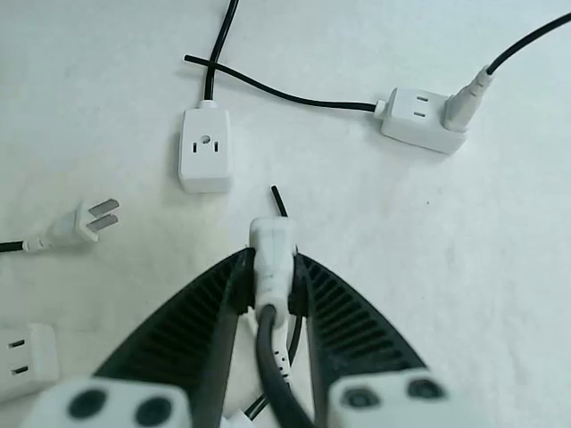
1. How far away does the loose plug at (78, 223) sit from the point where this was shot?
In camera coordinates, the loose plug at (78, 223) has a depth of 0.218 m.
2. What distance is the white socket at (206, 147) from the camera at?
Relative to the camera, the white socket at (206, 147) sits at a depth of 0.230 m.
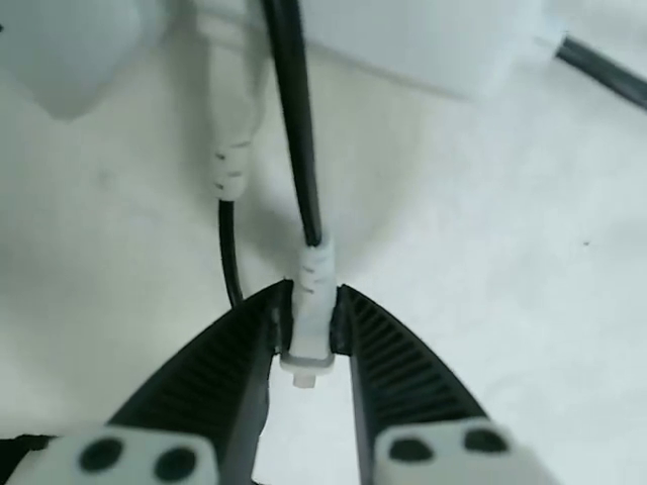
3. How far away does the point at (195, 454) sit from the point where this was shot?
In camera coordinates, the point at (195, 454) has a depth of 0.073 m.
4. What distance is the white two-prong plug at (314, 265) from the camera at?
Relative to the camera, the white two-prong plug at (314, 265) sits at a depth of 0.118 m.
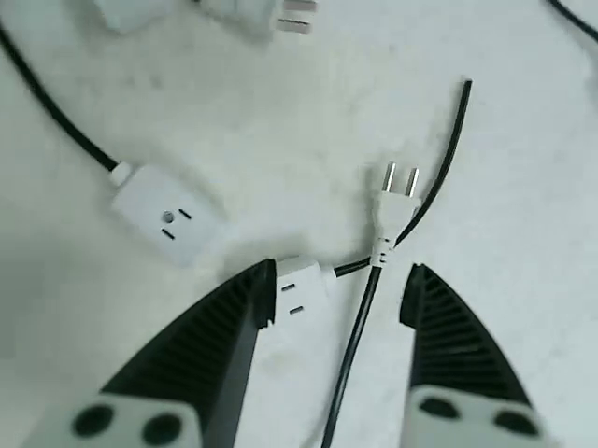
5. How far away does the white socket block at (301, 290) sit from the point where this was shot?
In camera coordinates, the white socket block at (301, 290) has a depth of 0.218 m.
6. What distance is the point at (38, 235) from the camera at?
Relative to the camera, the point at (38, 235) sits at a depth of 0.205 m.
